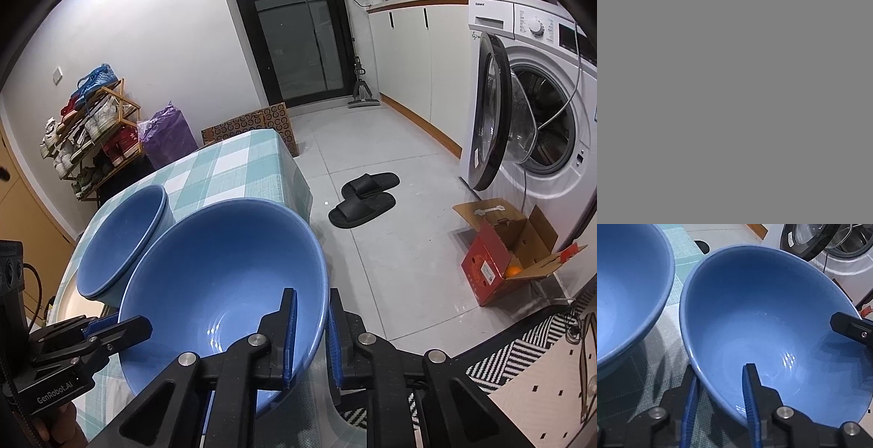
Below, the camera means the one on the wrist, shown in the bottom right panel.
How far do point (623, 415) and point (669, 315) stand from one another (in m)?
0.114

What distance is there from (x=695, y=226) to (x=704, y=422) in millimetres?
1203

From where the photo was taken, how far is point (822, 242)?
578 millimetres

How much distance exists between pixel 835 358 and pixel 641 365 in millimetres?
182

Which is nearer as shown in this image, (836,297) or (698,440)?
(698,440)

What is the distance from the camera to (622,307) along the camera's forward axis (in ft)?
0.581

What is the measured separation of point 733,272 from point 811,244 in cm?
54.4

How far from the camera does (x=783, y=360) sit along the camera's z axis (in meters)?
0.222

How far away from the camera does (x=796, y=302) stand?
222 mm

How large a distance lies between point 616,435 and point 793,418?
0.066 m

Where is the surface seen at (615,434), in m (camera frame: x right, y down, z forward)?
(-0.044, 0.039, 0.069)

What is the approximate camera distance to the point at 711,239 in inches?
43.80

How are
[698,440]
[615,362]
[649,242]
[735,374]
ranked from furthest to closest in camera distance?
[735,374]
[698,440]
[649,242]
[615,362]

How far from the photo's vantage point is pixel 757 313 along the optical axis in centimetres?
22.9

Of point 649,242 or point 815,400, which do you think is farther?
point 815,400

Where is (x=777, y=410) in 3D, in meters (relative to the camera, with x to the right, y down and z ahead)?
(0.017, 0.029, 0.081)

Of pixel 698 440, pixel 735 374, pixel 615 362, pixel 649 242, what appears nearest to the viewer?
pixel 615 362

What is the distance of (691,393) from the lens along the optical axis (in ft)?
0.313

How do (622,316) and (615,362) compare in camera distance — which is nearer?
(615,362)

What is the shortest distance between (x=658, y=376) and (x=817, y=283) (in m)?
0.177

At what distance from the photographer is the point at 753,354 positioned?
0.715 feet

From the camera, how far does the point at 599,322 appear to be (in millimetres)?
171

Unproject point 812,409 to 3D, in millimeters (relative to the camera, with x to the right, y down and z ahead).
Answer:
(67, 64, 176)
